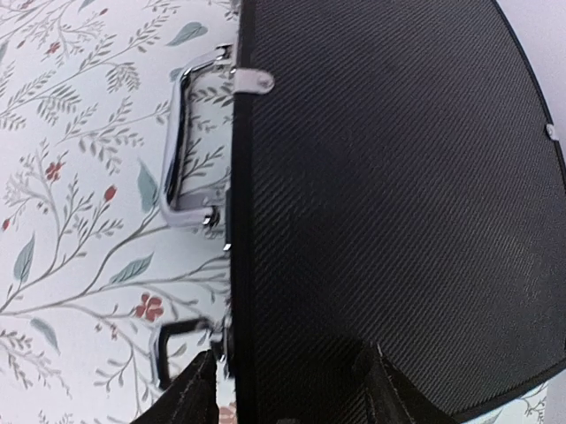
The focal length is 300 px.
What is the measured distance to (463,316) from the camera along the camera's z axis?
0.351ft

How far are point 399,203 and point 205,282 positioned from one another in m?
0.103

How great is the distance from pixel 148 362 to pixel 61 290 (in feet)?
0.216

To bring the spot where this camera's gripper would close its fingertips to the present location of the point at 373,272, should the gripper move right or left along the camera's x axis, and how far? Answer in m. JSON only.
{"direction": "right", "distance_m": 0.031}

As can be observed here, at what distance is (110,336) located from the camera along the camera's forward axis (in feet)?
0.450

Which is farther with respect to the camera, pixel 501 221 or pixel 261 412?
pixel 501 221

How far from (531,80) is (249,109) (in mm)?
198

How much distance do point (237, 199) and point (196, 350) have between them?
94mm

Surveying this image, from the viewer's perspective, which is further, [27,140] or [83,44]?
[83,44]

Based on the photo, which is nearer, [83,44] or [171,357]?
[171,357]

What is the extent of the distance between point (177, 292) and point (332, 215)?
94mm

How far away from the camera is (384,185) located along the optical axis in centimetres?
11.2

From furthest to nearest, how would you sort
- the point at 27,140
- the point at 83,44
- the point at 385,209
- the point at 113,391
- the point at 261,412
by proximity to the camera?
the point at 83,44, the point at 27,140, the point at 113,391, the point at 385,209, the point at 261,412

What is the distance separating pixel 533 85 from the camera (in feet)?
0.488

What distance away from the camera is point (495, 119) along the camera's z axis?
0.132 metres

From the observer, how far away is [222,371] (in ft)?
0.468

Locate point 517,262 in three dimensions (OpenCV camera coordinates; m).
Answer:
(0.117, 0.026, 0.118)

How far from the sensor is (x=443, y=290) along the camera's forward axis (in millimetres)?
108

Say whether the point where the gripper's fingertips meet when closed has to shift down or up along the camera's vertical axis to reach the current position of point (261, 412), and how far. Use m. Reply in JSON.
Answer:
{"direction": "down", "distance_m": 0.017}

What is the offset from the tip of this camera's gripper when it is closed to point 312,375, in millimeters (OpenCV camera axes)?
(8, 5, 0)

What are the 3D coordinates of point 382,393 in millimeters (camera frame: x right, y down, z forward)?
(27, 50, 69)

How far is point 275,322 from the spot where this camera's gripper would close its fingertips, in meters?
0.016

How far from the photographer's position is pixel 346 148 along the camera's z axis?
11.2 centimetres

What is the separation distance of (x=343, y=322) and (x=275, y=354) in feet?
0.085

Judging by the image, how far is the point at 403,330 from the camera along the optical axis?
4.01 inches

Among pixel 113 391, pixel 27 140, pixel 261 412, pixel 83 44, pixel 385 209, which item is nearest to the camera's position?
pixel 261 412

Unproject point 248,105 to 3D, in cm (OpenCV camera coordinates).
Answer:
(-1.4, -3.9, 10.8)
